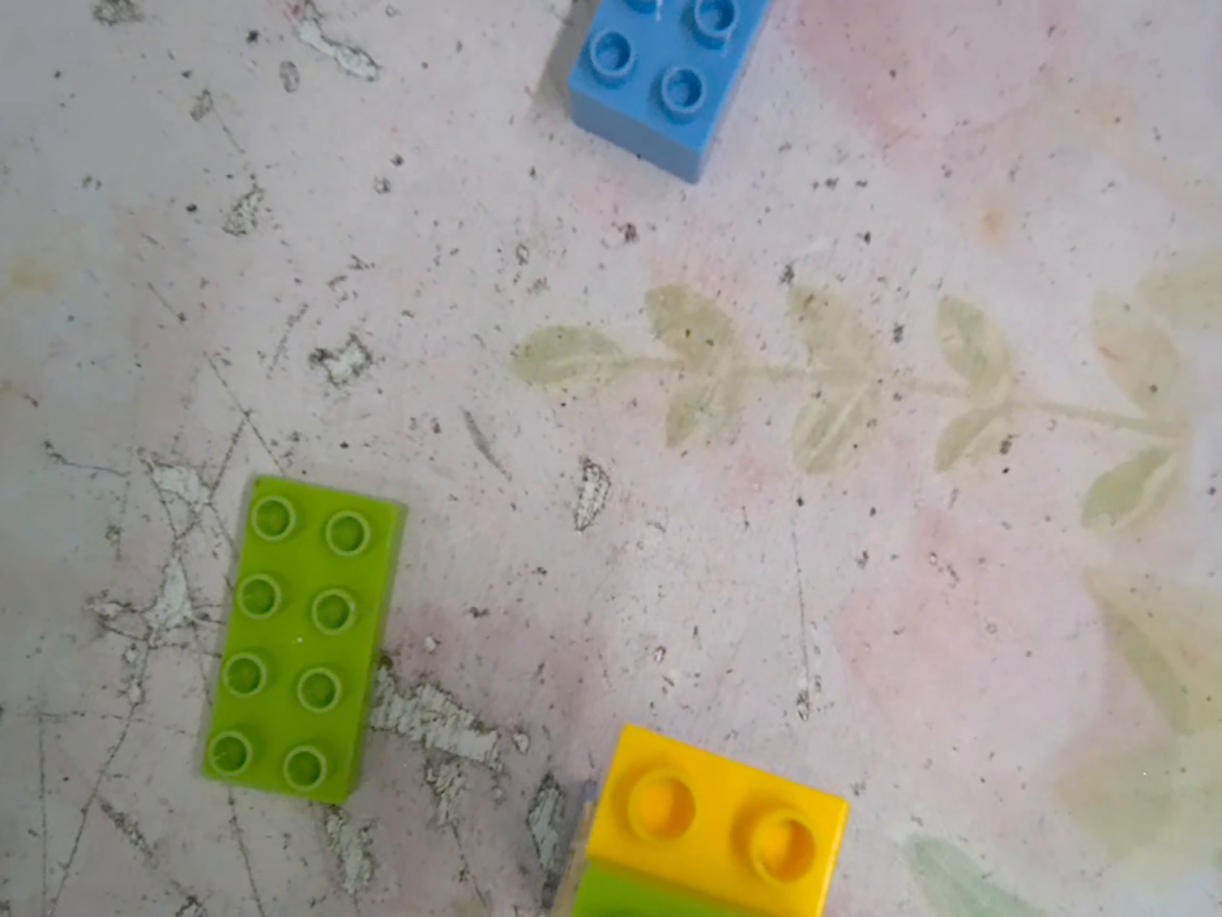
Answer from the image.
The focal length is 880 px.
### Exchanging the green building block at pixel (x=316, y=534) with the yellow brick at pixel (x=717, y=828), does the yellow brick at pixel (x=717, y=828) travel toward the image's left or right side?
left

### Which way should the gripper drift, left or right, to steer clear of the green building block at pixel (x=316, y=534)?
right

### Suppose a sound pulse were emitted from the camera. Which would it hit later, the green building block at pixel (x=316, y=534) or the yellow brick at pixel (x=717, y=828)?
the green building block

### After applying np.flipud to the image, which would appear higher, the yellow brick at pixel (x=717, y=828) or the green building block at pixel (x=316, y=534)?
the yellow brick

